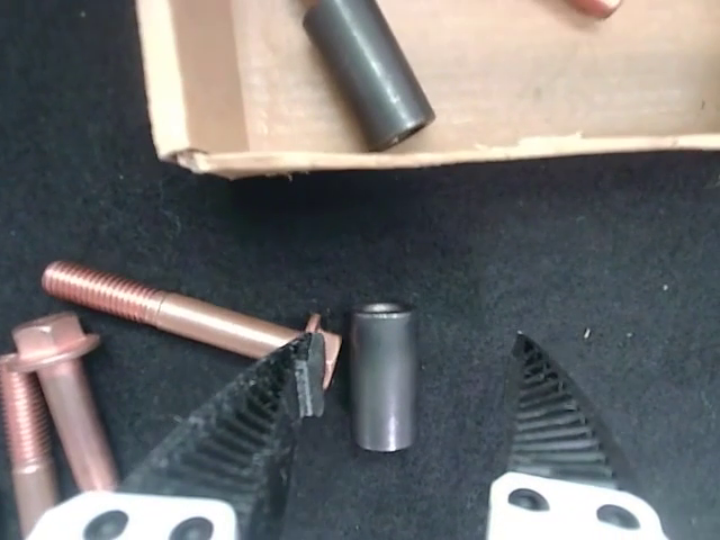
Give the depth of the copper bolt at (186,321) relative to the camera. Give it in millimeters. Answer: It's 127 millimeters away.
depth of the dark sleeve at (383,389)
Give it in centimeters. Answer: 12.8 centimeters from the camera.
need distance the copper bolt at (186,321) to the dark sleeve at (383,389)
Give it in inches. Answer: That's roughly 2.1 inches.
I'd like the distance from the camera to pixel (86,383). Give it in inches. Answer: About 5.2 inches from the camera.
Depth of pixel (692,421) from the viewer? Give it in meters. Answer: I'd say 0.140 meters.
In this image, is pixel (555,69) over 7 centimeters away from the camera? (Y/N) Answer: Y.
